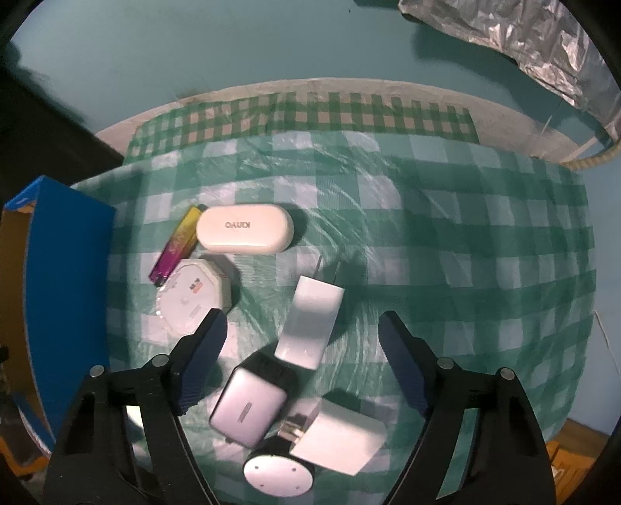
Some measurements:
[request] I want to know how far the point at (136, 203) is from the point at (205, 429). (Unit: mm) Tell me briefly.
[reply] 239 millimetres
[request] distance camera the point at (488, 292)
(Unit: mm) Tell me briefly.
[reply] Close to 158 millimetres.
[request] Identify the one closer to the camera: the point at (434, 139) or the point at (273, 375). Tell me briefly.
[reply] Should be the point at (273, 375).
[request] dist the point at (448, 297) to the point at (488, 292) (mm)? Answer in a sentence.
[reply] It's about 44 millimetres.
